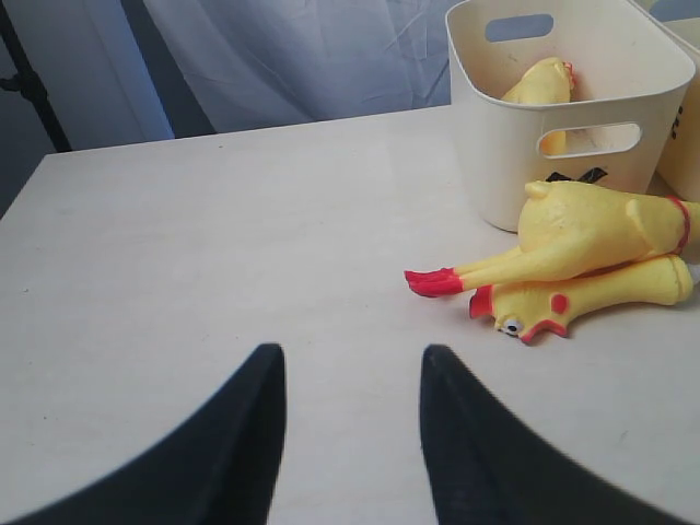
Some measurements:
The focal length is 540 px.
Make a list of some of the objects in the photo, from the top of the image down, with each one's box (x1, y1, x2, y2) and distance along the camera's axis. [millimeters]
1. beige plastic bin: [446, 0, 696, 231]; 521 mm
2. beige plastic bin: [654, 18, 700, 201]; 516 mm
3. yellow rubber chicken: [502, 57, 575, 155]; 562 mm
4. yellow rubber chicken: [405, 180, 700, 298]; 411 mm
5. yellow rubber chicken: [469, 255, 700, 343]; 422 mm

